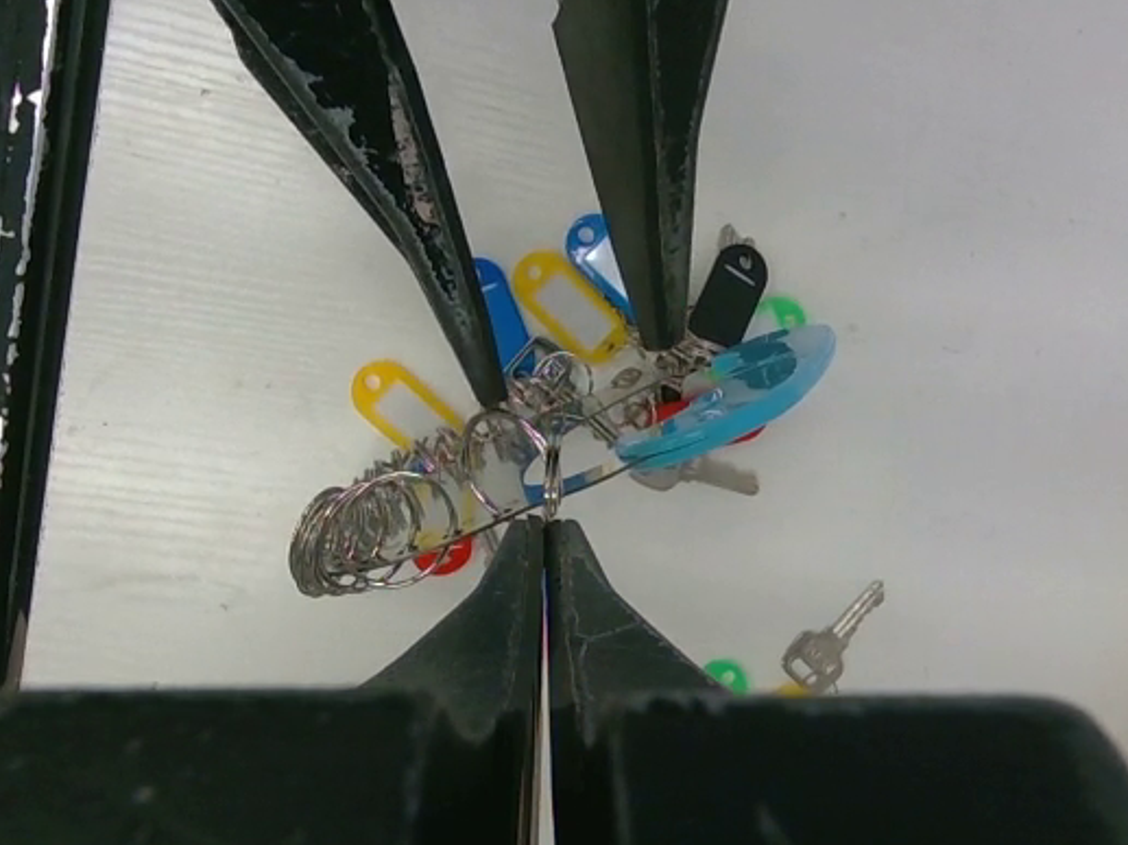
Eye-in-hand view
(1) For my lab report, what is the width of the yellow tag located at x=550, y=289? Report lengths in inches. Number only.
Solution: 0.9
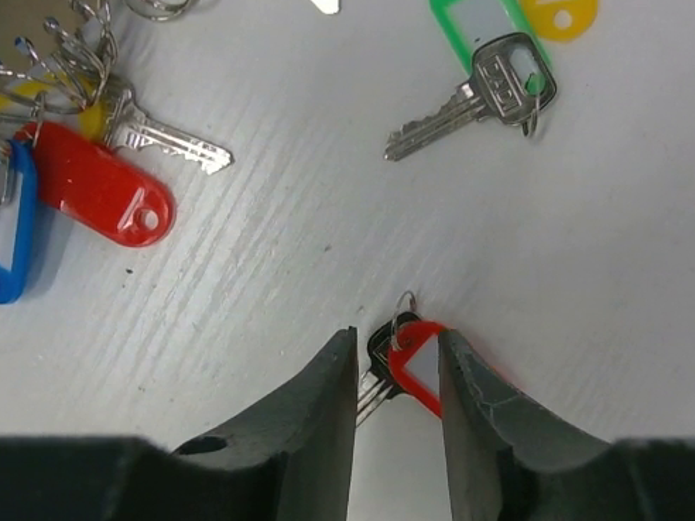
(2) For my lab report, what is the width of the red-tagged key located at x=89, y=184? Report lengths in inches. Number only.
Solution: 0.8
